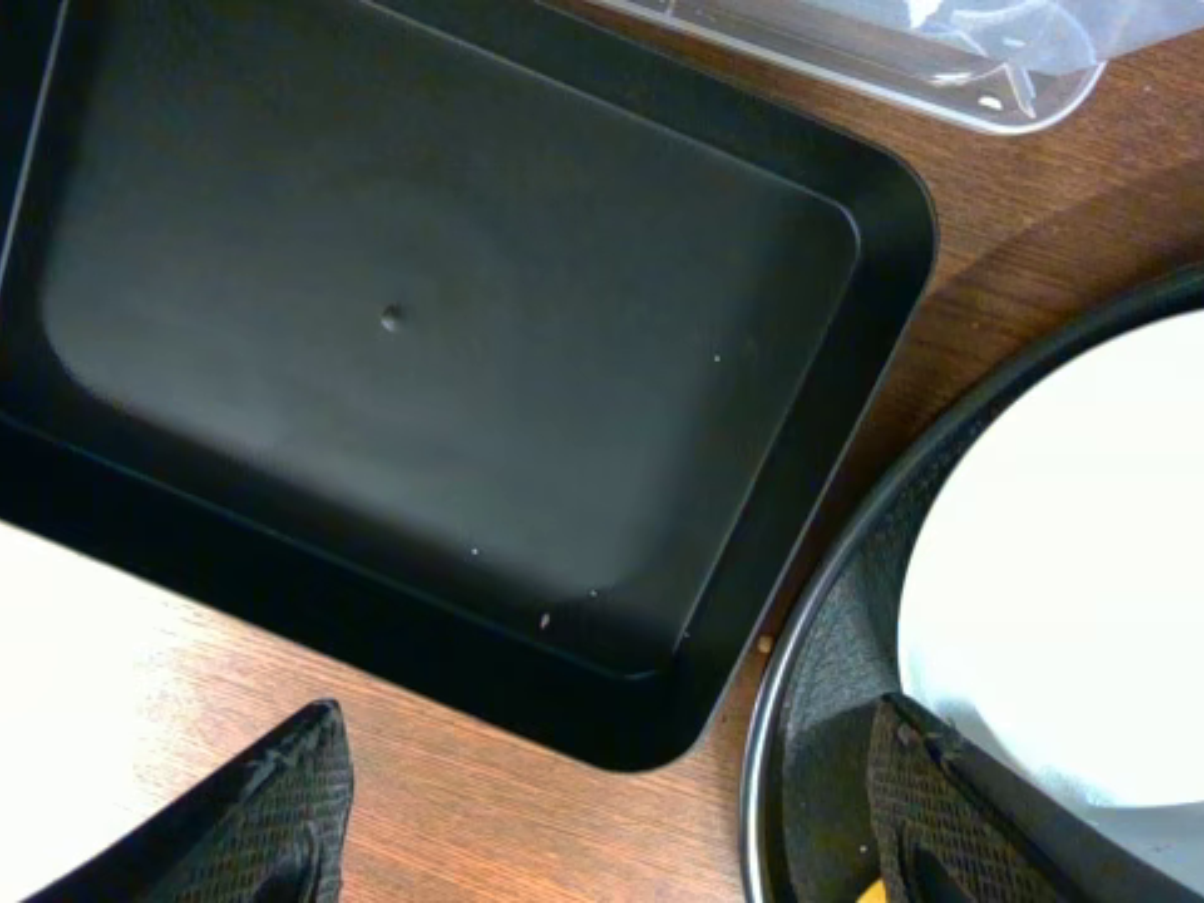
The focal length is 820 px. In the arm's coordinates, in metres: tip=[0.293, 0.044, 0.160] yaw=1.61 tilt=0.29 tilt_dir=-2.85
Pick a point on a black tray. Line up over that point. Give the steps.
Black tray: at (377, 304)
Spot straight below the gripper: (651, 466)
Gap right in the picture ≈ -0.087 m
Gap up in the picture ≈ 0.049 m
Picture right, in the arm's axes = (cos(yaw), sin(yaw)) = (cos(1.61), sin(1.61)) = (-0.039, 0.999)
Picture up, in the arm's axes = (-sin(yaw), cos(yaw)) = (-0.999, -0.039)
Move = gap right × picture right + gap up × picture up = -0.087 × (-0.039, 0.999) + 0.049 × (-0.999, -0.039) = (-0.046, -0.089) m
New position = tip + move = (0.293, 0.044) + (-0.046, -0.089) = (0.247, -0.045) m
Distance to move = √((-0.046)² + (-0.089)²) = 0.100 m
Lined up before the move (within 0.02 m)? 0.100 ≥ 0.02, so no
